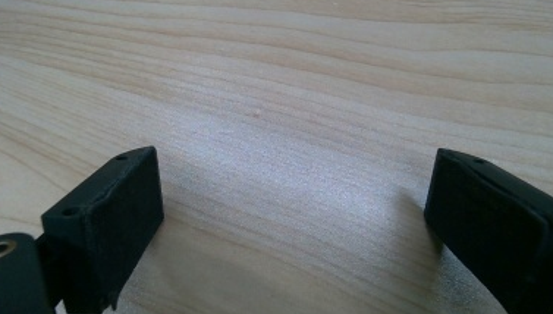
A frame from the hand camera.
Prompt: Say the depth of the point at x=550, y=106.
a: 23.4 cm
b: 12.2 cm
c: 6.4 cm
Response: b

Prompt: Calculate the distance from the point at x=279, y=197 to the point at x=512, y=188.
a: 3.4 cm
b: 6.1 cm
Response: b

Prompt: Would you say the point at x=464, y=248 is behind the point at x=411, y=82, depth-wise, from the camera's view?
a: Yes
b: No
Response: b

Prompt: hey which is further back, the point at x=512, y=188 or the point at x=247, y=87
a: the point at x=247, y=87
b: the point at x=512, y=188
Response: a

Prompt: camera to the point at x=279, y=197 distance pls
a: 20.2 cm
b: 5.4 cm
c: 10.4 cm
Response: c

